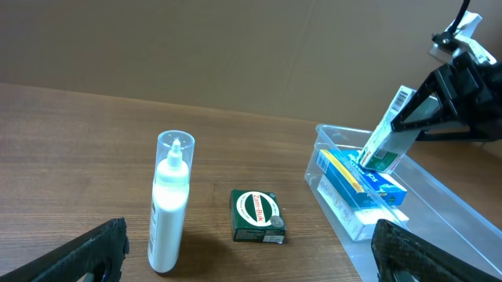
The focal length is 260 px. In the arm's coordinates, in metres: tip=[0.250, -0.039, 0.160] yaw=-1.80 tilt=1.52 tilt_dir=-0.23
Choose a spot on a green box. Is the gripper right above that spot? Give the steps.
Green box: pixel (257, 215)
Where the gripper would land: below the image
Error right in the image ~ 0.032 m
Error up in the image ~ 0.162 m
Image right, in the arm's axes = (cos(yaw), sin(yaw)) = (cos(-1.80), sin(-1.80)) = (-0.227, -0.974)
Image up, in the arm's axes = (-sin(yaw), cos(yaw)) = (0.974, -0.227)
Move = error right * image right + error up * image up = 0.032 * (-0.227, -0.974) + 0.162 * (0.974, -0.227) = (0.151, -0.068) m
Target = tip + move = (0.250, -0.039) + (0.151, -0.068) = (0.401, -0.107) m
Distance to move = sqrt(0.151**2 + (-0.068)**2) = 0.166 m
Lined up (within 0.02 m)? 0.166 >= 0.02, so no
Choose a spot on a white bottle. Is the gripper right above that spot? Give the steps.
White bottle: pixel (169, 200)
Where the gripper would land: below the image
Error right in the image ~ -0.055 m
Error up in the image ~ 0.089 m
Image right, in the arm's axes = (cos(yaw), sin(yaw)) = (cos(-1.80), sin(-1.80)) = (-0.227, -0.974)
Image up, in the arm's axes = (-sin(yaw), cos(yaw)) = (0.974, -0.227)
Move = error right * image right + error up * image up = -0.055 * (-0.227, -0.974) + 0.089 * (0.974, -0.227) = (0.099, 0.033) m
Target = tip + move = (0.250, -0.039) + (0.099, 0.033) = (0.349, -0.006) m
Distance to move = sqrt(0.099**2 + 0.033**2) = 0.104 m
Lined up (within 0.02 m)? 0.104 >= 0.02, so no
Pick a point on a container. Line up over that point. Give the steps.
Container: pixel (462, 227)
Where the gripper would land: below the image
Error right in the image ~ 0.276 m
Error up in the image ~ 0.151 m
Image right, in the arm's axes = (cos(yaw), sin(yaw)) = (cos(-1.80), sin(-1.80)) = (-0.227, -0.974)
Image up, in the arm's axes = (-sin(yaw), cos(yaw)) = (0.974, -0.227)
Move = error right * image right + error up * image up = 0.276 * (-0.227, -0.974) + 0.151 * (0.974, -0.227) = (0.084, -0.303) m
Target = tip + move = (0.250, -0.039) + (0.084, -0.303) = (0.334, -0.342) m
Distance to move = sqrt(0.084**2 + (-0.303)**2) = 0.314 m
Already lined up (within 0.02 m)? 0.314 >= 0.02, so no
